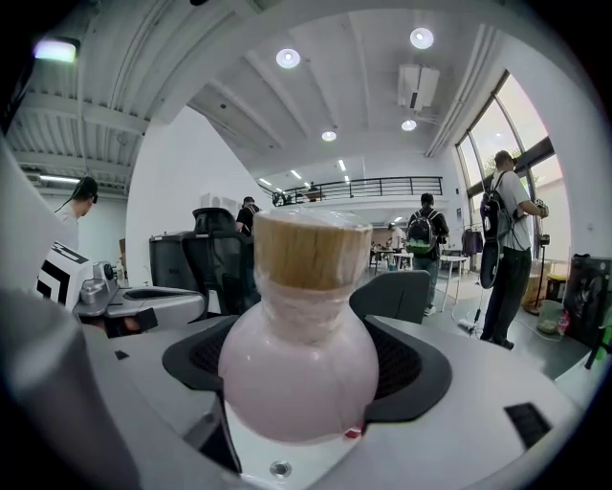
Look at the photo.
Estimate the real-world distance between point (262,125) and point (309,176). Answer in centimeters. Straight-line distance, point (262,125) to point (309,176): 263.7 centimeters.
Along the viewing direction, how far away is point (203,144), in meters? The distance between the lens and point (203,144) is 2.083 meters.
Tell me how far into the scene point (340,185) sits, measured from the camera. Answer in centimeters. The z-distance from the camera to point (340,185) is 531.1 centimeters.
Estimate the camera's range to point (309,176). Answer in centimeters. Along the camera's viewing axis, point (309,176) is 572.7 centimeters out.
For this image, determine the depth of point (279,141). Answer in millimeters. From the viewpoint of this photo, point (279,141) is 4948 millimeters away.
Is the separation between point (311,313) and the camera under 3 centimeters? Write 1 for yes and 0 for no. 0
